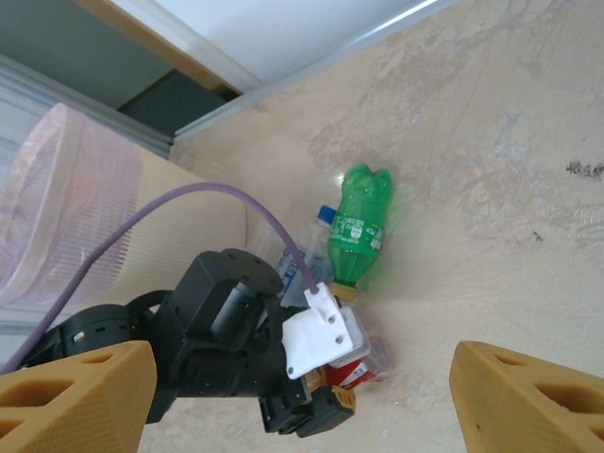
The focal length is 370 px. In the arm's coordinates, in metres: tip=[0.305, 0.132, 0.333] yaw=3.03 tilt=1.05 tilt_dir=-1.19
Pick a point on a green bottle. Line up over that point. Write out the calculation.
Green bottle: pixel (360, 226)
Spot straight below the gripper: (537, 375)
Offset right in the image: about -0.132 m
Offset up in the image: about 0.155 m
Image right, in the arm's axes = (cos(yaw), sin(yaw)) = (cos(3.03), sin(3.03)) = (-0.994, 0.111)
Image up, in the arm's axes = (-sin(yaw), cos(yaw)) = (-0.111, -0.994)
Move = offset right * image right + offset up * image up = -0.132 * (-0.994, 0.111) + 0.155 * (-0.111, -0.994) = (0.114, -0.169) m
New position = tip + move = (0.305, 0.132) + (0.114, -0.169) = (0.419, -0.037) m
Distance to move = sqrt(0.114^2 + (-0.169)^2) = 0.204 m
Lined up to begin with (within 0.02 m)? 0.204 >= 0.02, so no
